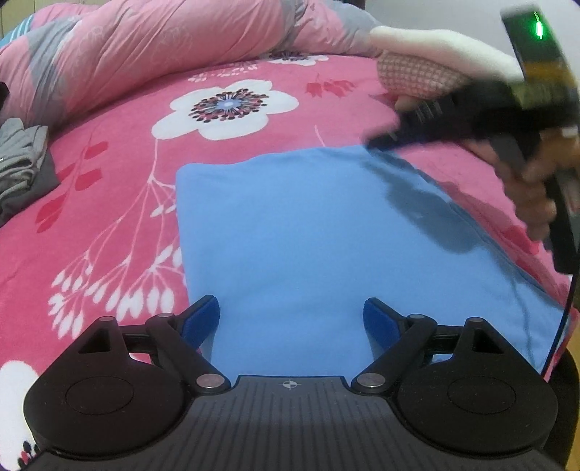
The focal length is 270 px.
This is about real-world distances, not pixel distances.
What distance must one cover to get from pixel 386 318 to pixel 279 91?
1.533 ft

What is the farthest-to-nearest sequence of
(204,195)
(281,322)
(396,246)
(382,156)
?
(382,156) > (204,195) > (396,246) > (281,322)

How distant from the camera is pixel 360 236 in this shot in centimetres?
19.4

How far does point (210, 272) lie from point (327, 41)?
838 millimetres

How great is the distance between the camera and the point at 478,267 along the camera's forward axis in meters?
0.173

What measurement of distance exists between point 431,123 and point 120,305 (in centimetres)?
24.8

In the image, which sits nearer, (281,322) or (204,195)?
(281,322)

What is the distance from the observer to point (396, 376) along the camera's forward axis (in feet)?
0.202

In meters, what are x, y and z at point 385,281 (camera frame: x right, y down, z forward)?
(0.062, 0.028, 0.169)

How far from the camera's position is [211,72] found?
1.748ft

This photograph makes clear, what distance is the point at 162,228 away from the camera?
21.7 centimetres

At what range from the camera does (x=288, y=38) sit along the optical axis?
628 millimetres

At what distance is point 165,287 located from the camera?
0.176m

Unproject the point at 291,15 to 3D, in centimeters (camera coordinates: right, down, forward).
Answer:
(0.2, -62.2, 56.9)

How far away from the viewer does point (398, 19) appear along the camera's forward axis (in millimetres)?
1200

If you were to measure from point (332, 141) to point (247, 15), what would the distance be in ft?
1.520

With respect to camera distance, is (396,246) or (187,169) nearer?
(396,246)

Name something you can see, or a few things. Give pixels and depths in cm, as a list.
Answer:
- folded blue garment (326,236): 19.5 cm
- pink floral bedsheet (109,181): 27.9 cm
